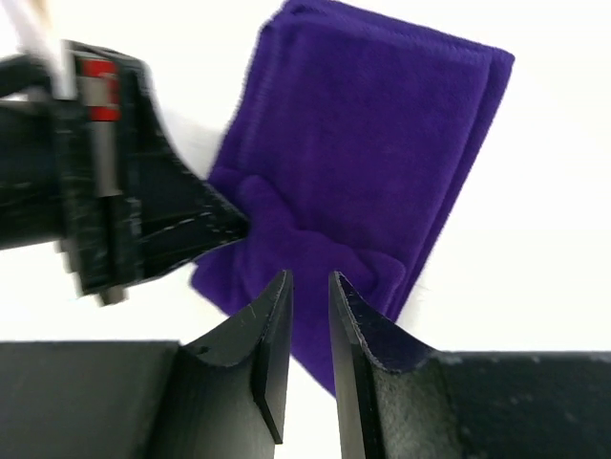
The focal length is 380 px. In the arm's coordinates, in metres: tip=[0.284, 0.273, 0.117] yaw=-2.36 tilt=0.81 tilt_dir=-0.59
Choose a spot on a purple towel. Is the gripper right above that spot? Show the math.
Purple towel: at (372, 143)
Where the gripper would land: (336, 255)
Offset right in the picture: about 0.019 m
Offset up in the picture: about 0.067 m
Picture right, in the arm's axes = (cos(yaw), sin(yaw)) = (cos(-2.36), sin(-2.36)) = (-0.710, -0.704)
Picture up, in the arm's axes = (-sin(yaw), cos(yaw)) = (0.704, -0.710)
Move = offset right * picture right + offset up * picture up = 0.019 * (-0.710, -0.704) + 0.067 * (0.704, -0.710) = (0.034, -0.061) m
New position = tip + move = (0.284, 0.273) + (0.034, -0.061) = (0.318, 0.212) m
Distance to move = sqrt(0.034^2 + (-0.061)^2) = 0.070 m
Lined up (within 0.02 m)? 0.070 >= 0.02, so no
